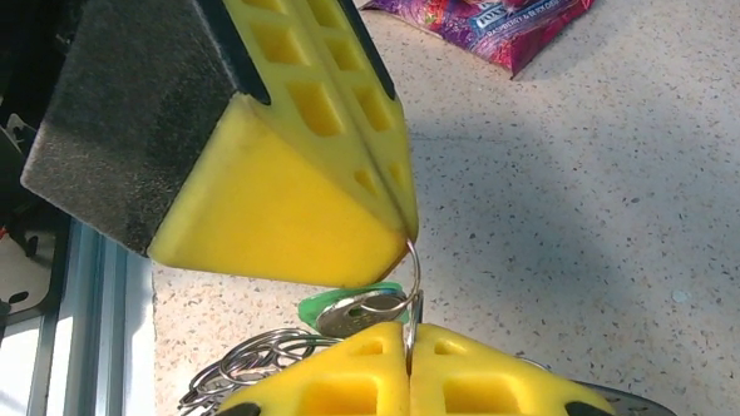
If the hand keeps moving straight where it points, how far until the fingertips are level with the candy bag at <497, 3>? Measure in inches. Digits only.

13.5

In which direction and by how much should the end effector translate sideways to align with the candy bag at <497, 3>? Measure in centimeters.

7.2 to the right

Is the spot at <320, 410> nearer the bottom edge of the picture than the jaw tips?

yes

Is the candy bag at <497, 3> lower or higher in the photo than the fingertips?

higher

